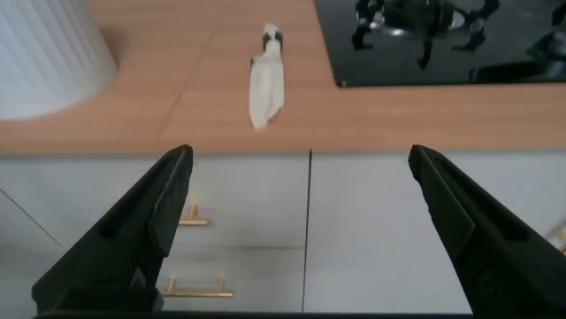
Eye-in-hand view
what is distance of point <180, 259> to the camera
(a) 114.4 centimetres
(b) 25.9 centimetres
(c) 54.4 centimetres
(c) 54.4 centimetres
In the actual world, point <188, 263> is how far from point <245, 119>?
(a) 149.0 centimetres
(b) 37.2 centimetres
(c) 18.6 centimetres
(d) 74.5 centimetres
(b) 37.2 centimetres
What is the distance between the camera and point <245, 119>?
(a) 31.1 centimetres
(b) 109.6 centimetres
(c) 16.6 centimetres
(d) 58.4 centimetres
(a) 31.1 centimetres
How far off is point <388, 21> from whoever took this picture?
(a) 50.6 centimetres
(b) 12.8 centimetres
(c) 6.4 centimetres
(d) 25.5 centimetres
(a) 50.6 centimetres
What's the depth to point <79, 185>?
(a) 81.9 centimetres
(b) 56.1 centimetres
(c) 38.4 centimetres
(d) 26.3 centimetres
(c) 38.4 centimetres
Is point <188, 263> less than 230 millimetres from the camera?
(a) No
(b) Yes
(a) No
